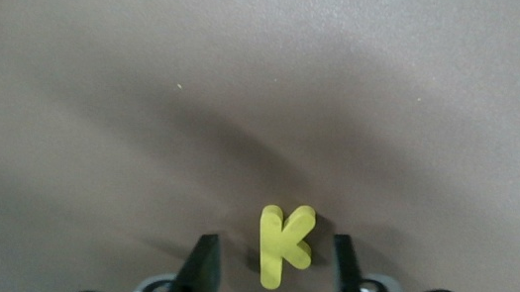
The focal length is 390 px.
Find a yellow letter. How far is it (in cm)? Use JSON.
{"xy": [281, 242], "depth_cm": 15.4}
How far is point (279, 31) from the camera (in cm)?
14.7
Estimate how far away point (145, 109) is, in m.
0.15
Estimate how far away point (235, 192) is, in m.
0.16
